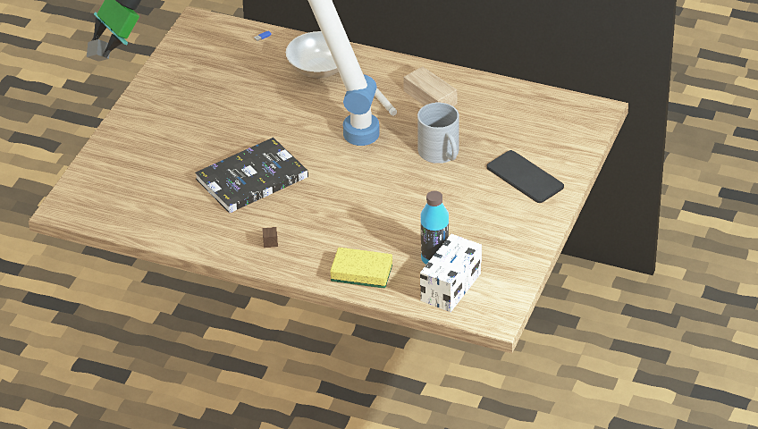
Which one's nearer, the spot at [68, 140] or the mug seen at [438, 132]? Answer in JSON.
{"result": "mug seen at [438, 132]"}

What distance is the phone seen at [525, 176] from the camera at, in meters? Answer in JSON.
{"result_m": 4.67}

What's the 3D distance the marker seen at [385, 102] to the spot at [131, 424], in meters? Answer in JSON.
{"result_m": 0.97}

